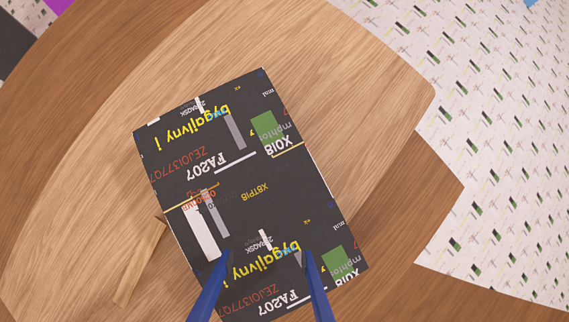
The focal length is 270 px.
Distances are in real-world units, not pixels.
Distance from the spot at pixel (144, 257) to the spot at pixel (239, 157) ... 14 cm
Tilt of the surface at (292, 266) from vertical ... 90°
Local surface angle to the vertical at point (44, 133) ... 90°
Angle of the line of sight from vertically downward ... 10°
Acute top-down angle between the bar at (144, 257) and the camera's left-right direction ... 60°
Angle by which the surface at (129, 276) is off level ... 0°
